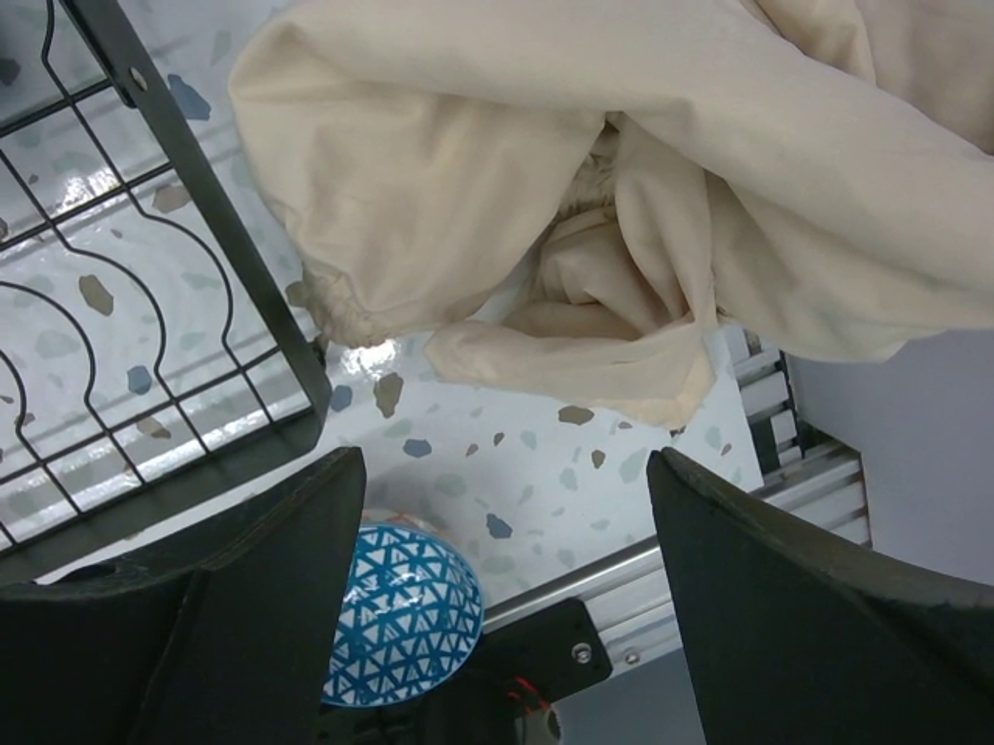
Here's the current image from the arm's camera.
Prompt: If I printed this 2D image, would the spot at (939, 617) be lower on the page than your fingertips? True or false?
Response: True.

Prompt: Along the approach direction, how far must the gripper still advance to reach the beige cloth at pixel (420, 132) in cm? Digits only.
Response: 13.8

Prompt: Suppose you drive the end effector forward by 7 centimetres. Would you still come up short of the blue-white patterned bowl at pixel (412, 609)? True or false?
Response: False.

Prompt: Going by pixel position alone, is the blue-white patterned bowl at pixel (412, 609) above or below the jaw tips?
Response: Below.

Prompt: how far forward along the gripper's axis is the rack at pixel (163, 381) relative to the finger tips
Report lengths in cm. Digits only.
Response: 11.7

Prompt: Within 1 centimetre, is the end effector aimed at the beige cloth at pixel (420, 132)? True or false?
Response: False.

